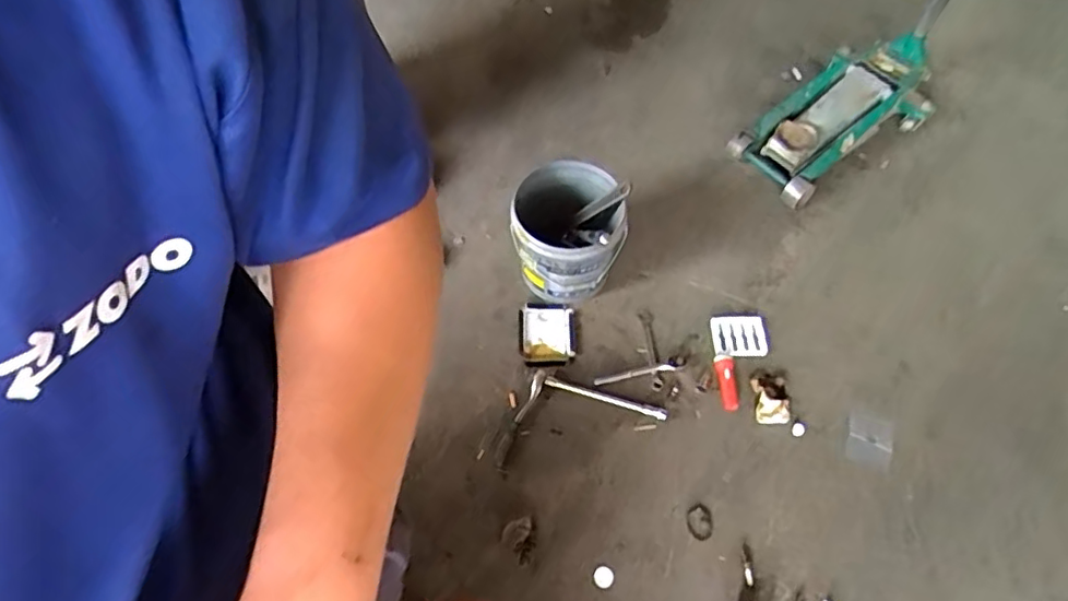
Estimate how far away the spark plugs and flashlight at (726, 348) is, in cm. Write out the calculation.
Edge pixels: (727, 314), (737, 410)
Physical size ≈ 22.7 cm
Size in pixels = √((737 − 727)² + (410 − 314)²) = 97 px
Focal length ≈ 660 px
Depth = focal length × physical size / size in pixels = 660 × 22.7 / 97 = 154.5 cm
